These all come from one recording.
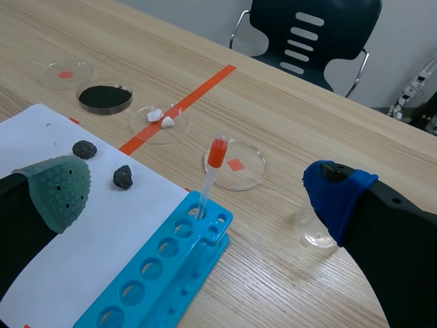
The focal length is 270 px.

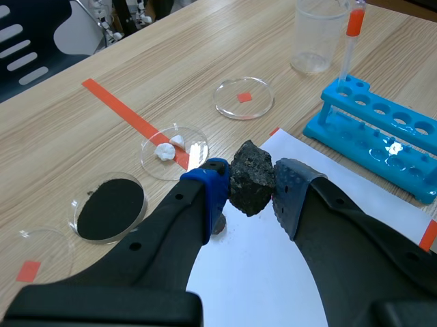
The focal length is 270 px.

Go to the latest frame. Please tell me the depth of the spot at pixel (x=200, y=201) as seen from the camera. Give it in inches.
4.3 inches
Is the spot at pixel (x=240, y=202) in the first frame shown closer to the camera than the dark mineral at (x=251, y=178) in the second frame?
no
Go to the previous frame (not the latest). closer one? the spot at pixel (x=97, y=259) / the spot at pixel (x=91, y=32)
the spot at pixel (x=97, y=259)
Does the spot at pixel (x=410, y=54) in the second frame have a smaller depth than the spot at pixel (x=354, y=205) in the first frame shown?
no
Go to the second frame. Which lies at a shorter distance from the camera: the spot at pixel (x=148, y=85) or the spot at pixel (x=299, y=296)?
the spot at pixel (x=299, y=296)
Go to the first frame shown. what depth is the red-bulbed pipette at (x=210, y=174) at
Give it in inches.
8.6 inches
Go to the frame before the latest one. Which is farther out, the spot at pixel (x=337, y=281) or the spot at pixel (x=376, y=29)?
the spot at pixel (x=376, y=29)
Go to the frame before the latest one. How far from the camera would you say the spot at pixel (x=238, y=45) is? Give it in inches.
65.8 inches
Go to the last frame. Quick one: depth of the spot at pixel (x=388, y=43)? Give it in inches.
18.4 inches
